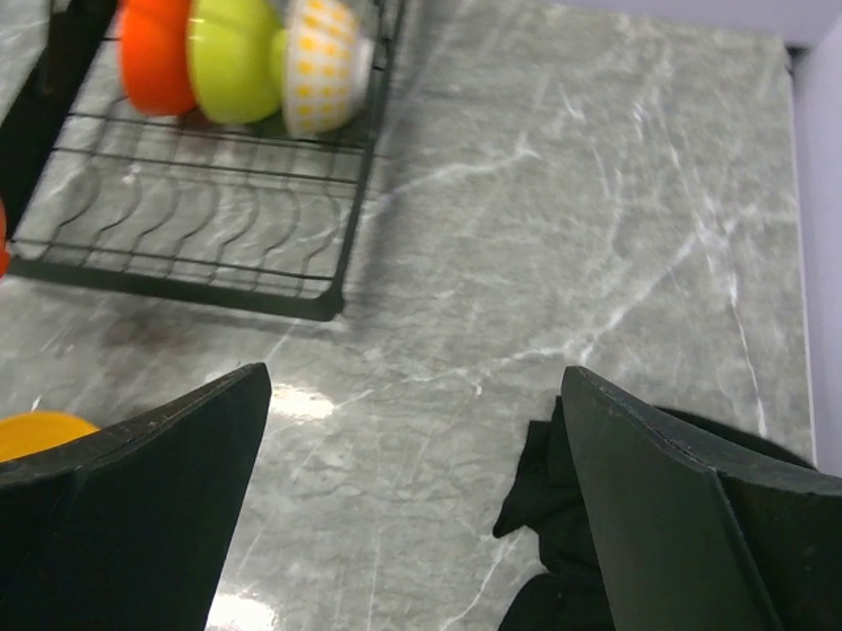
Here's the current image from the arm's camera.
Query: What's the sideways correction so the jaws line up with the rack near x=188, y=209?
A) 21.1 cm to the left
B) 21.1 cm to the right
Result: A)
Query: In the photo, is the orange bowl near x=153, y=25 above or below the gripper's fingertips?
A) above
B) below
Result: A)
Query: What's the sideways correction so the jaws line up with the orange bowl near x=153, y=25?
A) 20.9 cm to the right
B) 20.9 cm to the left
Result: B)
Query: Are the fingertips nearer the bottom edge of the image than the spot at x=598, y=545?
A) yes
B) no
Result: B)
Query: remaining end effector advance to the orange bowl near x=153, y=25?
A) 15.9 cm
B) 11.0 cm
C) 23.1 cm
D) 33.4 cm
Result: D)
